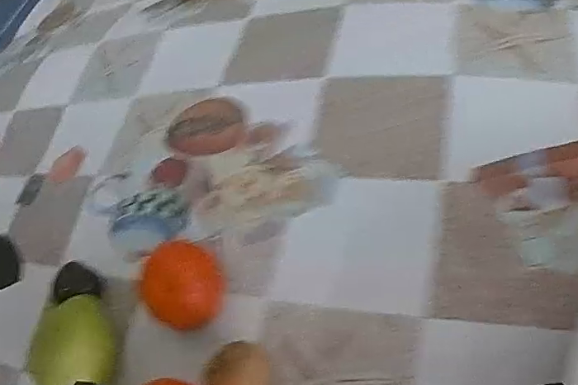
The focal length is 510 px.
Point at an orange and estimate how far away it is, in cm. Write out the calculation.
Pixel: (182, 287)
Endpoints: (172, 327), (193, 243)
Span in pixels = √((193 − 172)² + (327 − 243)²) = 87 px
True span ≈ 3.6 cm
Distance = focal length × true span / span in pixels = 510 × 3.6 / 87 = 21.1 cm
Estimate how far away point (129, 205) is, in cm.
26.8
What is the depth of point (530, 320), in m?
0.179
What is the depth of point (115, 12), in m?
0.385
